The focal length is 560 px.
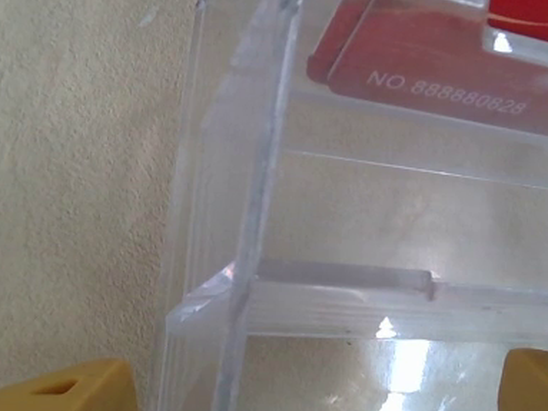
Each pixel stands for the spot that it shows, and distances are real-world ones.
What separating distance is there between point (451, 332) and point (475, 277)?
0.046ft

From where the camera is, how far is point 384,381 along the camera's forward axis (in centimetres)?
12.3

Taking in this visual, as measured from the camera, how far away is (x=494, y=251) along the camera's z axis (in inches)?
5.07

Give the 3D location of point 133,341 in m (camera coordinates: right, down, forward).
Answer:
(-0.026, 0.025, 0.108)

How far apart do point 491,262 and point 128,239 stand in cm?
8.2

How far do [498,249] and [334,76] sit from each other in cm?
7.1

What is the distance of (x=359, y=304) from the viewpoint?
0.120 metres

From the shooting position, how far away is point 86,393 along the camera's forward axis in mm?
81

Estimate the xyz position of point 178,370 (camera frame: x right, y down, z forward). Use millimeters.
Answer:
(-18, 31, 110)

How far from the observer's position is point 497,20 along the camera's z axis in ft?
0.226

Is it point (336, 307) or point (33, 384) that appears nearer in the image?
point (33, 384)

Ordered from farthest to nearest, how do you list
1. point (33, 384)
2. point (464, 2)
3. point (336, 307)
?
point (336, 307)
point (33, 384)
point (464, 2)

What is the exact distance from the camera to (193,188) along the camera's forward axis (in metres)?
0.109

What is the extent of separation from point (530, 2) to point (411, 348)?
81 millimetres

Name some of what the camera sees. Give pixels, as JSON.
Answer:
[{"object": "clear rigid case", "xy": [428, 206]}]

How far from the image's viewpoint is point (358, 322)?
120 millimetres

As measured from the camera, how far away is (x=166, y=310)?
109 mm
